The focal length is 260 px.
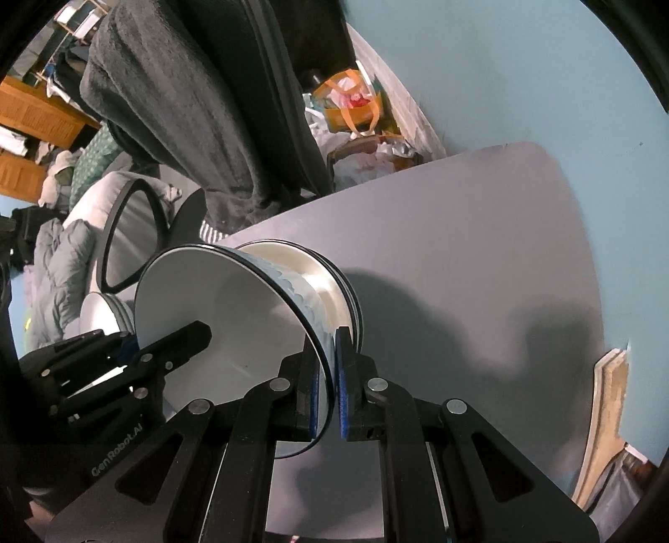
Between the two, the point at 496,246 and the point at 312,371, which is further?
the point at 496,246

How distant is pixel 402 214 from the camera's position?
0.678ft

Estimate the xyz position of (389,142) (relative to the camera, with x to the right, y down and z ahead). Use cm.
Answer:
(18.1, -36.9, 65.1)

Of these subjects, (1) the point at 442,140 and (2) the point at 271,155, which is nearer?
(2) the point at 271,155

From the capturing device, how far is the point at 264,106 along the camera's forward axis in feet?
0.704

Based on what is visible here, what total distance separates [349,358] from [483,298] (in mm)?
152

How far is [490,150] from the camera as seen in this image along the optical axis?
0.617ft

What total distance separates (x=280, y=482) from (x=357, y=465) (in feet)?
0.313

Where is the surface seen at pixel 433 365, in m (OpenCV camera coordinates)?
(0.089, 0.077, 0.191)

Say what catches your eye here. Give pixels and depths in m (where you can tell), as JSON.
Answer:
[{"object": "table", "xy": [481, 260], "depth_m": 0.187}, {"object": "bowl", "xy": [233, 318], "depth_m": 0.151}, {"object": "blue wall", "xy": [522, 71]}]

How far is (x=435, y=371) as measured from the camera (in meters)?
0.190

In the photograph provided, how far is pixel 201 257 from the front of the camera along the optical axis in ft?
0.418

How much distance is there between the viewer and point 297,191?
17.51 inches

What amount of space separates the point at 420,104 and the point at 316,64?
47.2 centimetres

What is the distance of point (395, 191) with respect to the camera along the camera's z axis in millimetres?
209

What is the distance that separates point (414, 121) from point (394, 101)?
129 millimetres

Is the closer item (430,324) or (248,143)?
(430,324)

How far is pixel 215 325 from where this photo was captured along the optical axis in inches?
5.89
